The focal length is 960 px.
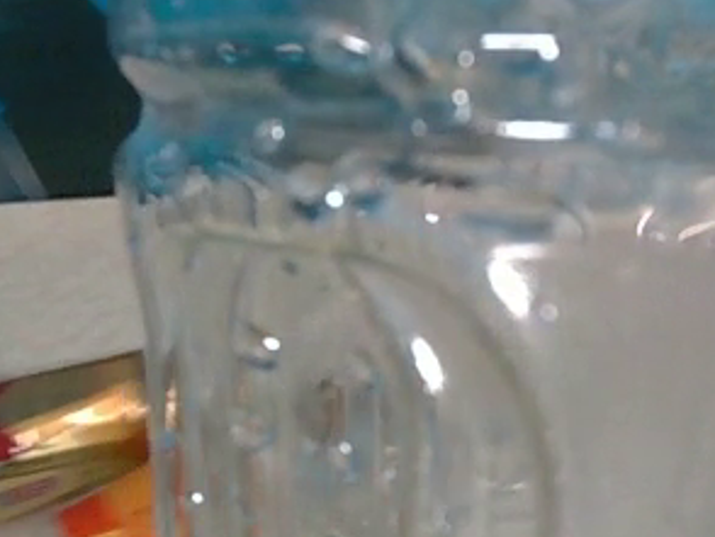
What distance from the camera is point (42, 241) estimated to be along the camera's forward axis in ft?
2.401

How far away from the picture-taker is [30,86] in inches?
27.36

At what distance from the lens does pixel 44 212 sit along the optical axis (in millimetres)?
755

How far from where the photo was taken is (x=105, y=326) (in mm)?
657

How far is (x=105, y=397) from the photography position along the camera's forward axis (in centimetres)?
52.7

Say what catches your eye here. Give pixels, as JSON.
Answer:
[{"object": "held bottle", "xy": [674, 307]}]

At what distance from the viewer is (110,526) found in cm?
47.2

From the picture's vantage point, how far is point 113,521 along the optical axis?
1.554 ft
